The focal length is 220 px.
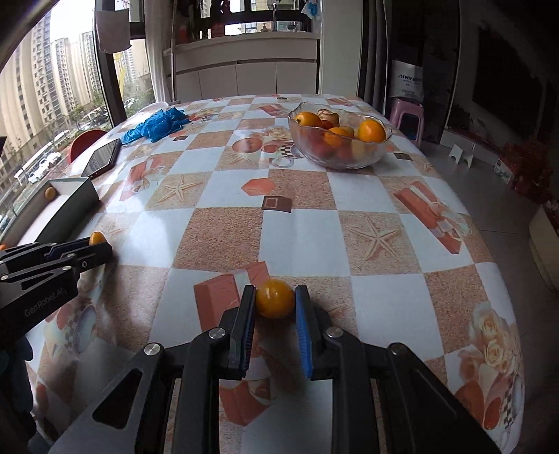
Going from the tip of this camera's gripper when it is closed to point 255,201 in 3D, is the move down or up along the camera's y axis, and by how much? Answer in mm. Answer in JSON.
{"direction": "up", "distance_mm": 70}

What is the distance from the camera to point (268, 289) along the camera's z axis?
0.360 ft

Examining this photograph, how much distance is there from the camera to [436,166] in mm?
1394

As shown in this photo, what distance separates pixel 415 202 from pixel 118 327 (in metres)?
0.283

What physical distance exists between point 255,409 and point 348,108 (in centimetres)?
53.5

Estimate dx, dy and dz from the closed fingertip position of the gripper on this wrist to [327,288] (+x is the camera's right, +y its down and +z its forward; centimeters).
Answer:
(3.3, -0.4, 0.4)

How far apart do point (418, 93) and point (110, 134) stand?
185.0 cm

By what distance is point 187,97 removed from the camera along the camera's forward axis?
1.301 metres

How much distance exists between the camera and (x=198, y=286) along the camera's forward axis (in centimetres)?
13.5

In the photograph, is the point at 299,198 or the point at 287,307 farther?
the point at 299,198

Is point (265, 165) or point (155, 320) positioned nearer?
point (155, 320)

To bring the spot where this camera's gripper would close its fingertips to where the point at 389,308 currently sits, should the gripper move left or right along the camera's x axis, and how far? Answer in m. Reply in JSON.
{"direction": "right", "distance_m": 0.074}

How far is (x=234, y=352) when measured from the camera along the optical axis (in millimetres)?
67

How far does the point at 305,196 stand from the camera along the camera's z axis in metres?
0.195

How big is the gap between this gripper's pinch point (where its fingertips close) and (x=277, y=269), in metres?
0.022

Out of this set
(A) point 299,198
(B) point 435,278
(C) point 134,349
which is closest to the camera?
(C) point 134,349

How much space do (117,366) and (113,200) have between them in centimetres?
19.6

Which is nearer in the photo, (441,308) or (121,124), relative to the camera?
(441,308)

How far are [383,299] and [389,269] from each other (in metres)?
0.026

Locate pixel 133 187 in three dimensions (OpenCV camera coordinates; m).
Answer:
(-0.175, -0.064, 0.220)

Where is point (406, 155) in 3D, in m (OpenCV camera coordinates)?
(0.188, -0.118, 0.249)

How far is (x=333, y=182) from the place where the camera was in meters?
0.212

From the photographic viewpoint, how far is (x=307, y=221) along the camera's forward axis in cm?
17.3

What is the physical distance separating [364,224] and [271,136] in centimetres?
20.2

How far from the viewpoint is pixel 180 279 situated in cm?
13.7

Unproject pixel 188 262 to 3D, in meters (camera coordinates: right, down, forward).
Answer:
(-0.063, 0.017, 0.147)

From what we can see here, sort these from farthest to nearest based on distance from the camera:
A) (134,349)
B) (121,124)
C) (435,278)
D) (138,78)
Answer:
(138,78), (121,124), (435,278), (134,349)
